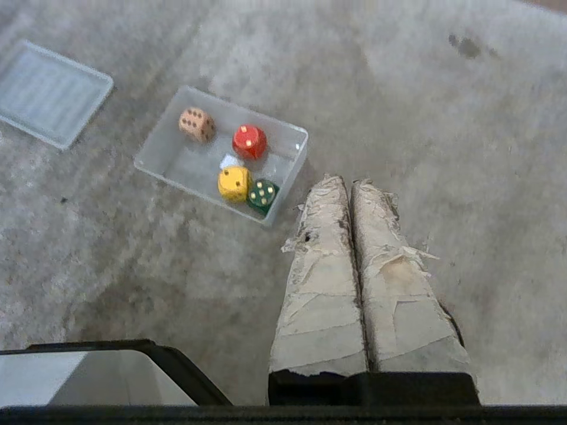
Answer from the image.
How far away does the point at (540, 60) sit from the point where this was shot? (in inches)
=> 27.9 in
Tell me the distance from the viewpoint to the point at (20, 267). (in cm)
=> 75.5 cm
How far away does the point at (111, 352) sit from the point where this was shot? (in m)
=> 0.414 m
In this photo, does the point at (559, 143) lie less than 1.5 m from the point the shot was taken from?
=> Yes
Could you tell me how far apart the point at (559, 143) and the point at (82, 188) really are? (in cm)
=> 91.2 cm
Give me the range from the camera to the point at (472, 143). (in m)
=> 0.681 m
